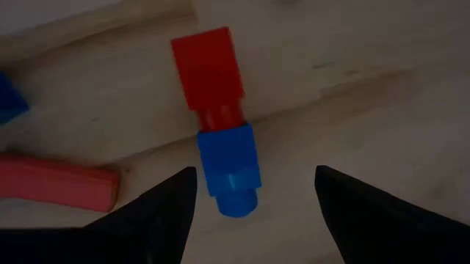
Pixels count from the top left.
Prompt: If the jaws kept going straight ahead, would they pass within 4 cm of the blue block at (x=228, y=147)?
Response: yes

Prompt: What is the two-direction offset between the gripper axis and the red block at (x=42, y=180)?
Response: You'd go 12.9 cm left and 2.1 cm down.

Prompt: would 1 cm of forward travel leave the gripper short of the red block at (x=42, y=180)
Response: yes

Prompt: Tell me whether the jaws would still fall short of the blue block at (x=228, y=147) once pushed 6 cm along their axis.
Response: no

